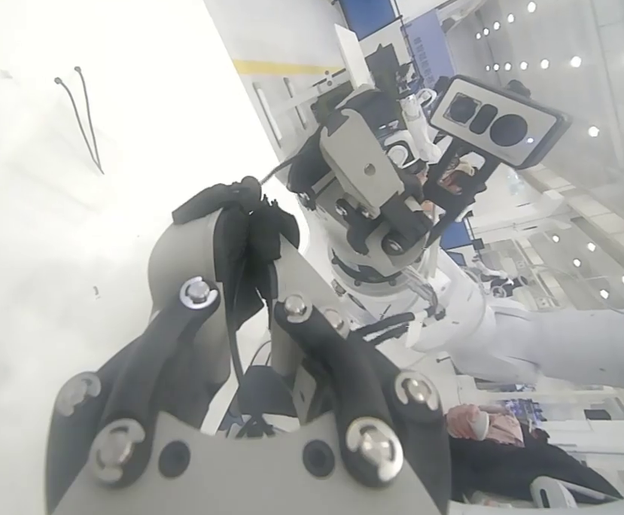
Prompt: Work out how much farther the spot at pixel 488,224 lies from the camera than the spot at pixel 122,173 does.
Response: 5.54m, approximately.

